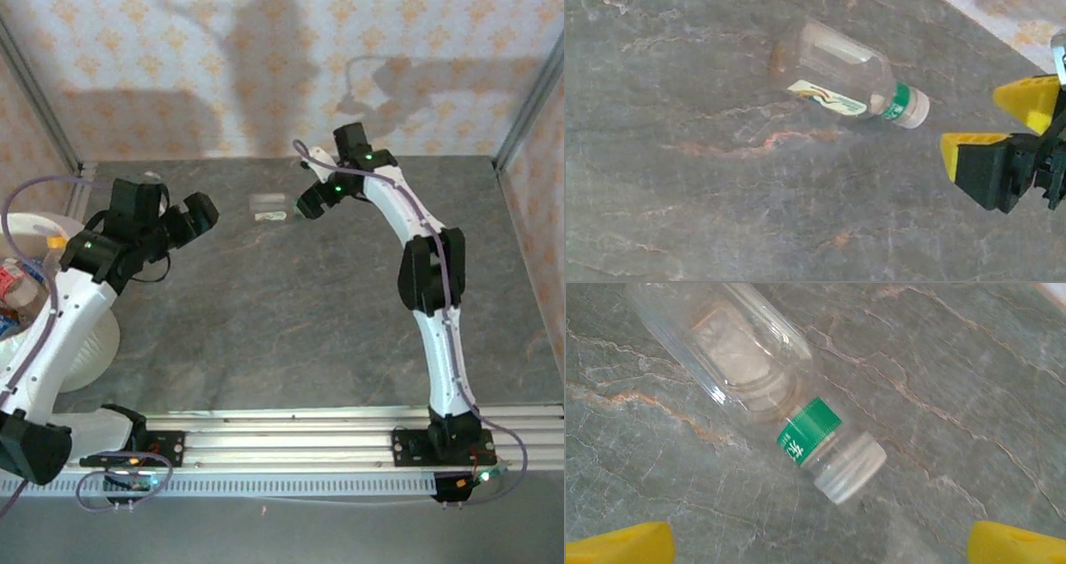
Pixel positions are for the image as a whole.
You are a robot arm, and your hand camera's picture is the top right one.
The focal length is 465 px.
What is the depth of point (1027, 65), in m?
0.681
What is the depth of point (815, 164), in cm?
44.0
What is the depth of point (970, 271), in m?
0.526
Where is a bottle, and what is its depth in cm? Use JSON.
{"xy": [839, 81], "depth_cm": 41.7}
